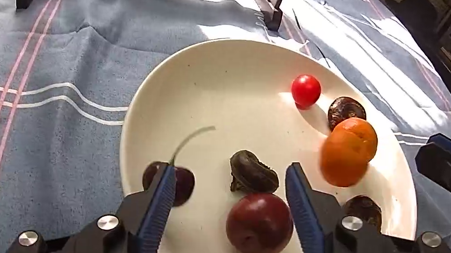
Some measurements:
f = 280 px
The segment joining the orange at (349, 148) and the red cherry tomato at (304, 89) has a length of 7.3 cm.
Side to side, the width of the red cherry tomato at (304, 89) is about 3.0 cm.
